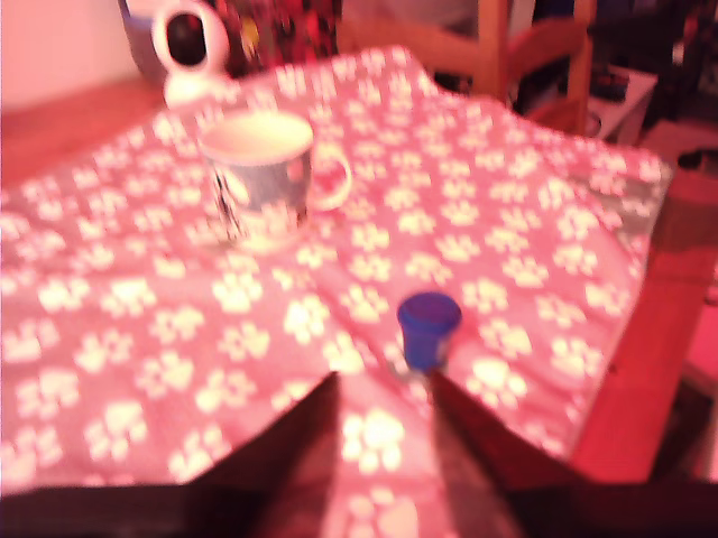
A guess about which side of the coffee cup the dark blue coffee capsule near (430, 327) is on turned out correct. Which side was guessed, right or left? Right
Should a gripper that must stay clear of the dark blue coffee capsule near (430, 327) avoid moving left from the coffee cup, as seen by the camera? No
